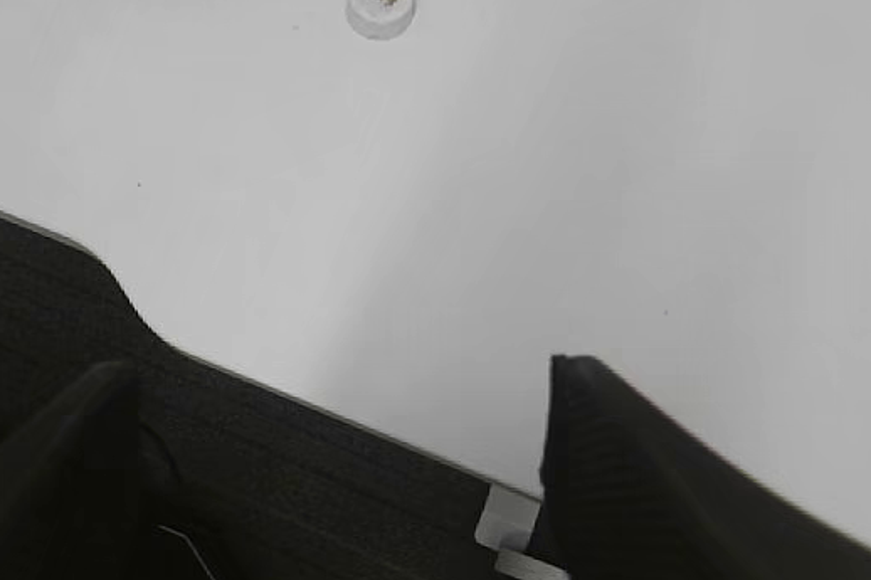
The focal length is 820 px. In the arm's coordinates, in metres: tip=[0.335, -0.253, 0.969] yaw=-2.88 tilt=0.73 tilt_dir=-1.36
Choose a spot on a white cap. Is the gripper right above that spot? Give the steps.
White cap: pixel (380, 7)
Going straight down, the gripper lands at: (304, 497)
Error right in the picture ≈ 0.027 m
Error up in the picture ≈ 0.190 m
Picture right, in the arm's axes = (cos(yaw), sin(yaw)) = (cos(-2.88), sin(-2.88)) = (-0.966, -0.259)
Picture up, in the arm's axes = (-sin(yaw), cos(yaw)) = (0.259, -0.966)
Move = error right × picture right + error up × picture up = 0.027 × (-0.966, -0.259) + 0.190 × (0.259, -0.966) = (0.023, -0.191) m
Target = tip + move = (0.335, -0.253) + (0.023, -0.191) = (0.358, -0.444) m
Distance to move = √(0.023² + (-0.191)²) = 0.192 m
Lined up (within 0.02 m)? 0.192 ≥ 0.02, so no
